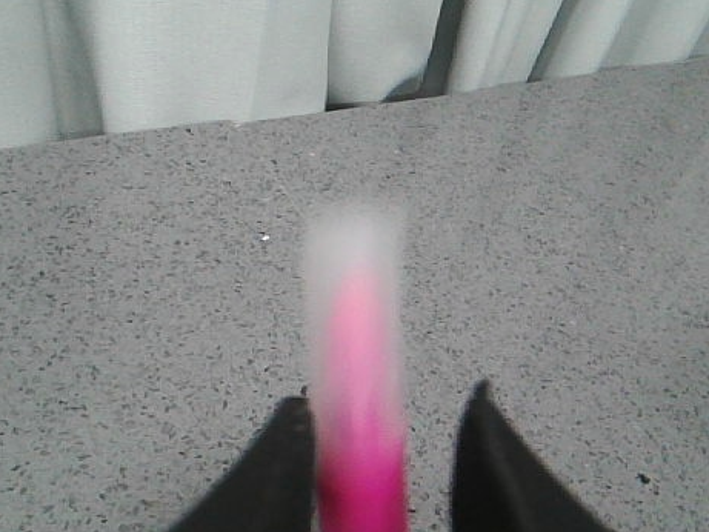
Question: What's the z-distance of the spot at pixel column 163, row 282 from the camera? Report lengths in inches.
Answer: 12.3 inches

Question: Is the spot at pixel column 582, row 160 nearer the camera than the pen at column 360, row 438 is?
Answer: No

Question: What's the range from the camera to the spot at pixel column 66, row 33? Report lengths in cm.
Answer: 33.7 centimeters

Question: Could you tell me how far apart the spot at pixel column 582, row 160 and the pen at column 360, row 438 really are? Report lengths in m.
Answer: 0.382 meters

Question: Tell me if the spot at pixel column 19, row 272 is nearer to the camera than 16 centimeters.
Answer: No

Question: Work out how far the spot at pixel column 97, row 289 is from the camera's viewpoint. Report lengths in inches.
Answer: 11.9 inches

